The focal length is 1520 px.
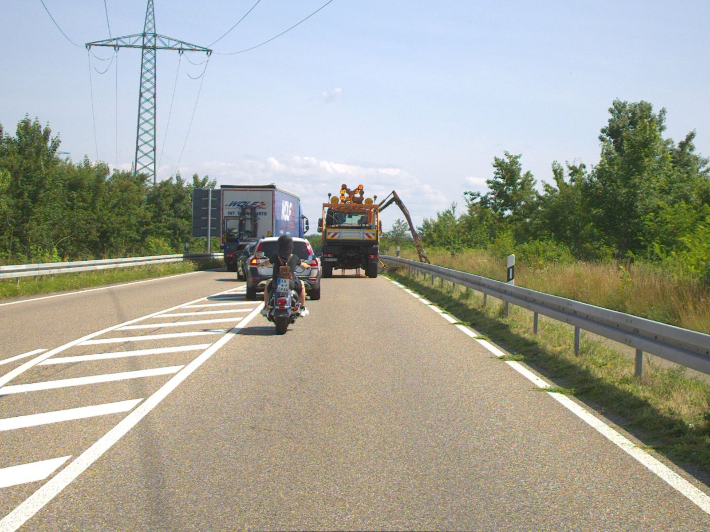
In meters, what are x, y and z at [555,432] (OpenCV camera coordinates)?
(1.56, 1.29, 11.88)

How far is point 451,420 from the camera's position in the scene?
12.6 meters

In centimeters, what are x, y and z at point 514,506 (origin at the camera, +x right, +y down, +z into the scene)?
(90, 135, 860)

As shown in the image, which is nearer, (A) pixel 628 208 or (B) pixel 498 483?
(B) pixel 498 483

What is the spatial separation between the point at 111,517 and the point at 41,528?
44 centimetres

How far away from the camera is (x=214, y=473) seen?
32.2ft

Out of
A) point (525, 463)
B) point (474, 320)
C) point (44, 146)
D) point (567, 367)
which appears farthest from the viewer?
point (44, 146)

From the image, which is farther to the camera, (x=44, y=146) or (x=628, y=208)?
(x=44, y=146)

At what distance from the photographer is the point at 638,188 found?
188ft

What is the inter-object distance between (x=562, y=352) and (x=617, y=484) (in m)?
10.1

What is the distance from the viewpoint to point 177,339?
72.5 feet

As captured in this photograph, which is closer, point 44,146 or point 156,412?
point 156,412

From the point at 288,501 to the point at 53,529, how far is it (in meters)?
1.39

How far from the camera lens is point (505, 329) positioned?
24.3m

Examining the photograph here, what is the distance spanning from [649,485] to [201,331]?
15246mm

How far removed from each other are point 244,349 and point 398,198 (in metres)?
46.7

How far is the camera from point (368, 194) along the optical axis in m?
63.3

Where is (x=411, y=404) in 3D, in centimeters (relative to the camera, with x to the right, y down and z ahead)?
(51, 125, 1376)

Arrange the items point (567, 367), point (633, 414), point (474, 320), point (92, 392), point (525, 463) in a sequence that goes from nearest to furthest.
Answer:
point (525, 463) < point (633, 414) < point (92, 392) < point (567, 367) < point (474, 320)

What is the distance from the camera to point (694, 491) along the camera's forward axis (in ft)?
30.1

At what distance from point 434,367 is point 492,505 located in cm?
931

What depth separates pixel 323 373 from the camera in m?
16.9

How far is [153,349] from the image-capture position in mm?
20018
